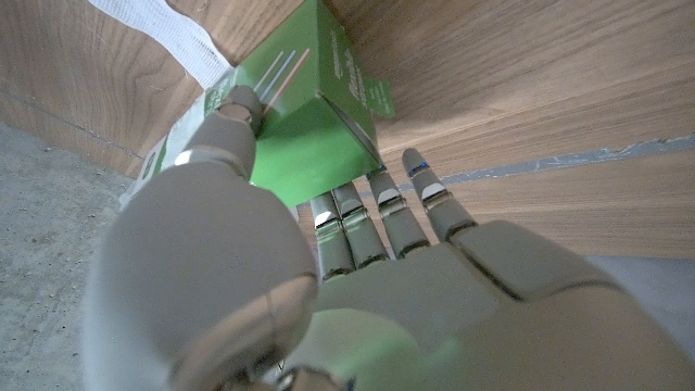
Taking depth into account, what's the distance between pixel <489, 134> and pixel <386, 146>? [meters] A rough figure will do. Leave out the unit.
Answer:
0.10
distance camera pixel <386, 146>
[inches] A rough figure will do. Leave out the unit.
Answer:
10
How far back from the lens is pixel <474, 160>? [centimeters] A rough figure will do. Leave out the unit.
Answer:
25
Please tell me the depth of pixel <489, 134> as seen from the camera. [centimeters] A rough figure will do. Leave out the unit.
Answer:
21
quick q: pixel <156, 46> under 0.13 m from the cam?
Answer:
no
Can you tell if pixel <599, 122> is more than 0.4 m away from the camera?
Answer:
no
